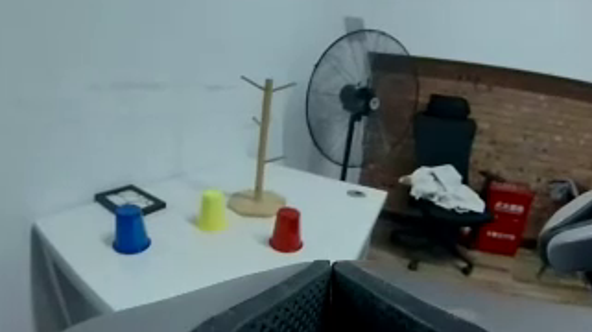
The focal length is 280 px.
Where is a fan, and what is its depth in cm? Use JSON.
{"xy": [364, 80], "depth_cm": 158.2}
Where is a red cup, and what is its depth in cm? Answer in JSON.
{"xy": [286, 237], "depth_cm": 54.6}
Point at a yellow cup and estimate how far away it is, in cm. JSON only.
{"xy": [213, 214], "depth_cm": 57.6}
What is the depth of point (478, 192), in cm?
212.3
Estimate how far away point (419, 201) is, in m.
1.76
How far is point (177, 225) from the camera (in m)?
0.57
